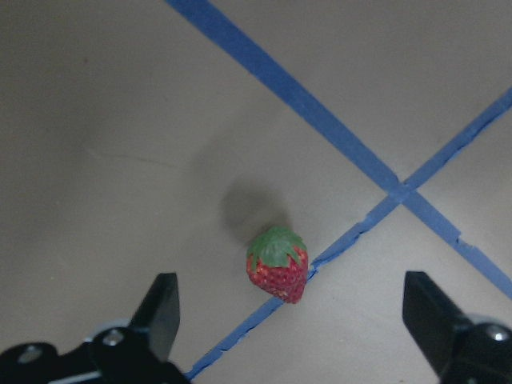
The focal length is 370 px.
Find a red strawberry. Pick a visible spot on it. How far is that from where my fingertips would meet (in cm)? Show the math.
Where the fingertips would meet: pixel (289, 281), depth ≈ 15.9 cm
Red strawberry: pixel (276, 255), depth ≈ 17.2 cm
Ahead = object depth − fingertip depth = 17.2 − 15.9 = 1.3 cm
Right of the fingertips ≈ -0.5 cm
Down from the fingertips ≈ -0.9 cm
Distance = √(ahead² + right² + down²) = √(1.3² + (-0.5)² + (-0.9)²) = 1.7 cm
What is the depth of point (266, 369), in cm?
26.1
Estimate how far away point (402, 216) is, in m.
0.204
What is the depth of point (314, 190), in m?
0.186
